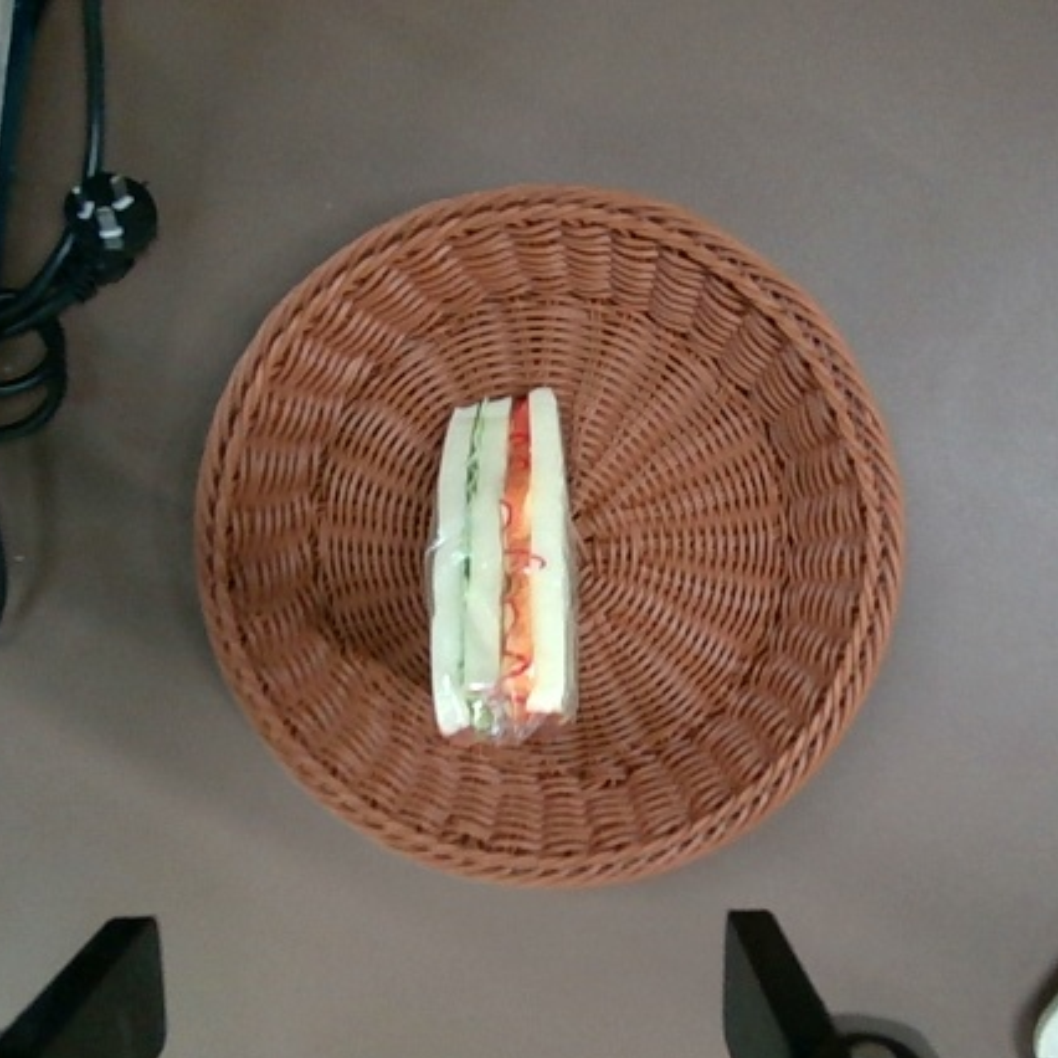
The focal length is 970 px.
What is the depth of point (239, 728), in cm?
47.8
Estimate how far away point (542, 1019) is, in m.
0.503
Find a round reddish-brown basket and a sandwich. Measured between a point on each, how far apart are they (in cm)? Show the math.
Round reddish-brown basket: at (736, 522), depth ≈ 42.6 cm
Sandwich: at (505, 572), depth ≈ 35.9 cm
Gap in the image plane ≈ 10.1 cm
Depth gap = 42.6 - 35.9 = 6.7 cm
Straight-line distance = √(gap in the image plane² + depth gap²) = √(10.1² + 6.7²) = 12.1 cm
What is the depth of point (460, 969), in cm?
49.9
